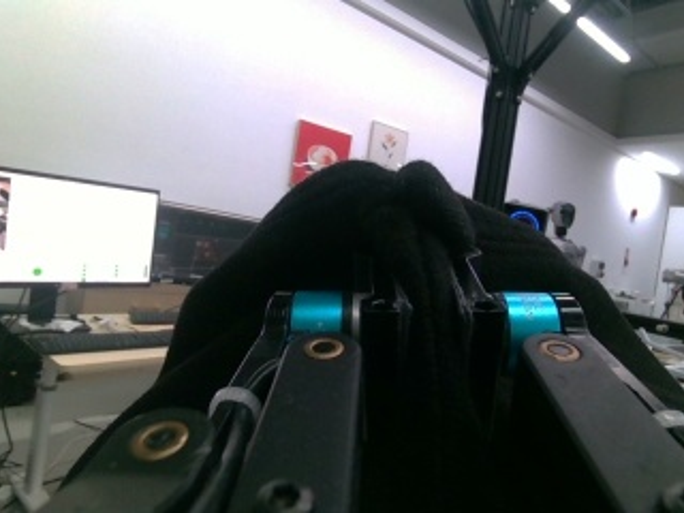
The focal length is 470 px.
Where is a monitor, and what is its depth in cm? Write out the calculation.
Pixel: (35, 229)
Endpoints: (29, 319), (50, 175)
Size in the image = √((50 − 29)² + (319 − 175)²) = 146 px
Actual size ≈ 47.8 cm
Distance from the camera = focal length × actual size ÷ size in the image = 470 × 47.8 ÷ 146 = 153.9 cm
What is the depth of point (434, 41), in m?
4.009
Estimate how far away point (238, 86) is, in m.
3.099
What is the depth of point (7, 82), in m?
2.392
